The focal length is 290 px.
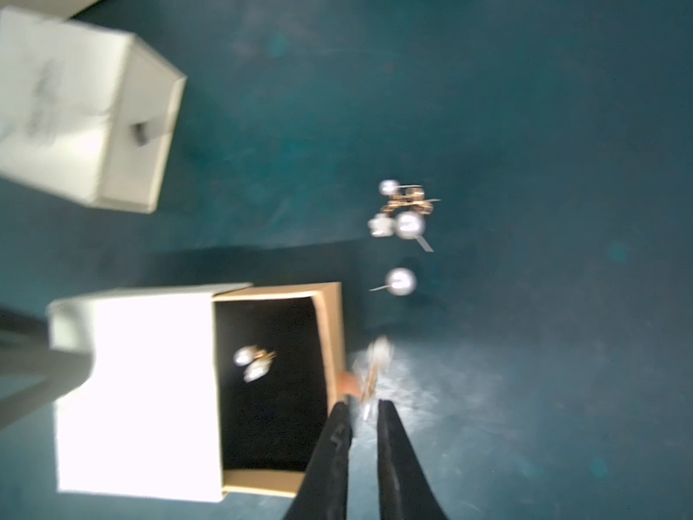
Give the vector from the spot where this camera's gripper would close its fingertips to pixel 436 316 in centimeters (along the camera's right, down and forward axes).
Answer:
(4.0, -2.5, 4.0)

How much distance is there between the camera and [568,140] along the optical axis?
12.1cm

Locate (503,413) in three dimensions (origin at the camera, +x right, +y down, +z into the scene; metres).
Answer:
(0.074, 0.067, 0.137)

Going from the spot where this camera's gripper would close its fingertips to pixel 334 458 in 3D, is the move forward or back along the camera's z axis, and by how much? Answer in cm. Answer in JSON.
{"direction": "back", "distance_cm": 2.0}

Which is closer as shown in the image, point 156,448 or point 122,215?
point 156,448

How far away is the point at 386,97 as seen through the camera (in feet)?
0.43

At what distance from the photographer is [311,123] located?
137mm

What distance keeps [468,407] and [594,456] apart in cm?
6.2

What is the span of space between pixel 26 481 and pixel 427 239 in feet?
0.85

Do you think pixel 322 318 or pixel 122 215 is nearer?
pixel 322 318

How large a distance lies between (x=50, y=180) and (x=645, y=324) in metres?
0.26

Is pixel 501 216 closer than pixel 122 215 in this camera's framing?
Yes

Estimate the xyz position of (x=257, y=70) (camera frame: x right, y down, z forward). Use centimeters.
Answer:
(-4.1, -8.2, 13.6)

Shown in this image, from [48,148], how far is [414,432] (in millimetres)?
199

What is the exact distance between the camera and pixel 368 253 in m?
0.14

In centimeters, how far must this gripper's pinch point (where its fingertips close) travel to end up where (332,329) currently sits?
4.2

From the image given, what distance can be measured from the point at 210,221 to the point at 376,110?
0.10 meters

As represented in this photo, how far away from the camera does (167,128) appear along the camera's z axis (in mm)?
144

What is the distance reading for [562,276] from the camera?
0.13 meters

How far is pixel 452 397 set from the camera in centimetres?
13.8

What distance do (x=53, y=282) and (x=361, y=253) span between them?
0.17 meters

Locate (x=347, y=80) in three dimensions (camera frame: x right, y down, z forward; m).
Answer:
(0.001, -0.076, 0.132)

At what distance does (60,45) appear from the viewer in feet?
0.38

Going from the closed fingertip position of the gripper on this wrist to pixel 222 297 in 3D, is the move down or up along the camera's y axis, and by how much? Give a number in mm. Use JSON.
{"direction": "up", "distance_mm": 35}

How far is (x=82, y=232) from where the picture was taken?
0.509ft
